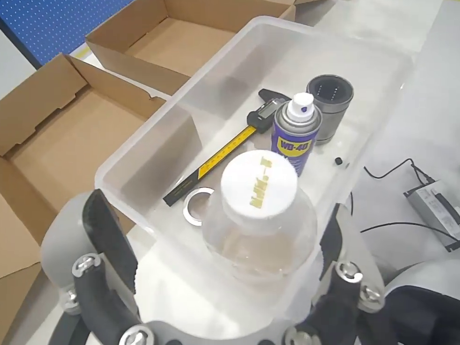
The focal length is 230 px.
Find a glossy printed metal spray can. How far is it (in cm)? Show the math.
Pixel: (298, 121)
Opposite edges: (273, 125), (315, 138)
Size in the image = √((315 − 273)² + (138 − 125)²) = 44 px
True size ≈ 4.2 cm
Depth = focal length × true size ÷ size in the image = 230 × 4.2 ÷ 44 = 22.0 cm
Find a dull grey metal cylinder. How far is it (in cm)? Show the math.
Pixel: (331, 90)
Opposite edges: (327, 75), (336, 128)
Size in the image = √((336 − 327)² + (128 − 75)²) = 54 px
True size ≈ 6.4 cm
Depth = focal length × true size ÷ size in the image = 230 × 6.4 ÷ 54 = 27.3 cm
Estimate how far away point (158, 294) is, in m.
0.247
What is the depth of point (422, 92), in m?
1.206
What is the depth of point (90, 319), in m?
0.069
